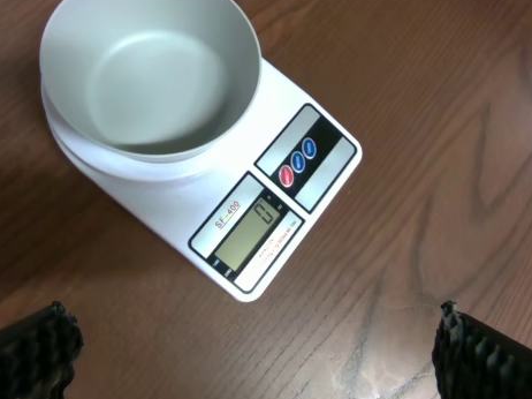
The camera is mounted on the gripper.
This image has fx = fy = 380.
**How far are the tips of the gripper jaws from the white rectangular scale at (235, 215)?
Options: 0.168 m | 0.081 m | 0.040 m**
0.168 m

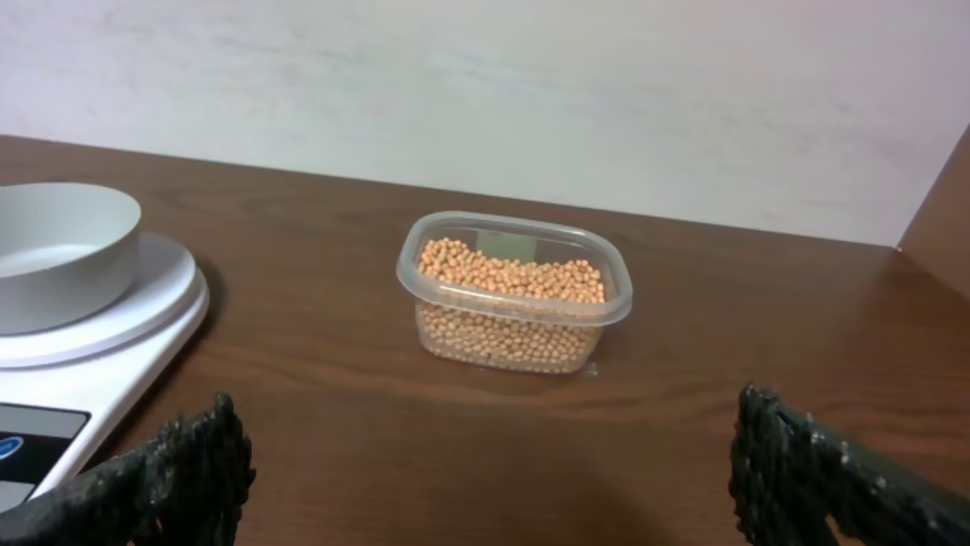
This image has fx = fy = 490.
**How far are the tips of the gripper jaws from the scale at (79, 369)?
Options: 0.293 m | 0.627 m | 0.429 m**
0.293 m

